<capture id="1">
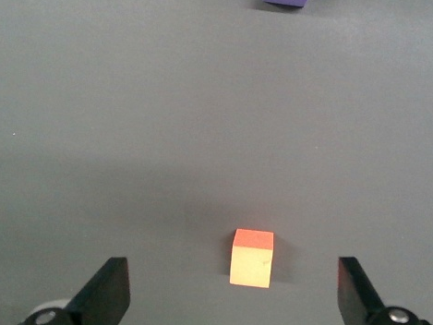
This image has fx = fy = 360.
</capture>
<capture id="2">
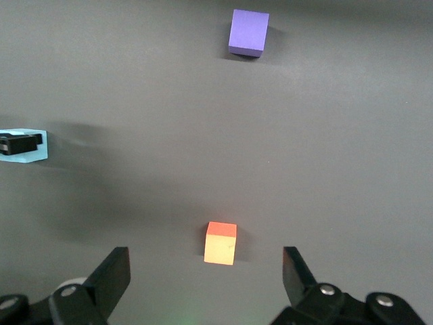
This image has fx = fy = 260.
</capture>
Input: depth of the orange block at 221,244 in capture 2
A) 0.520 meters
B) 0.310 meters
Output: A
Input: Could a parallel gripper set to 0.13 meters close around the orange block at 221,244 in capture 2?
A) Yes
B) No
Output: A
